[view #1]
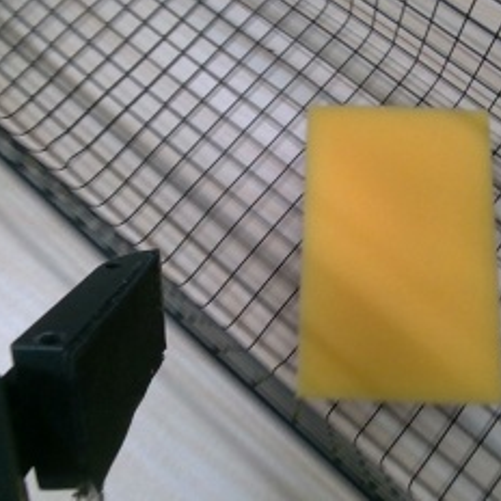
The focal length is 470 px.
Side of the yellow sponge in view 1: right.
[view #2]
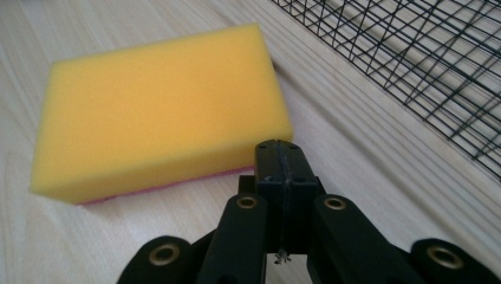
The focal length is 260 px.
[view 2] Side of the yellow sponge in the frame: left.
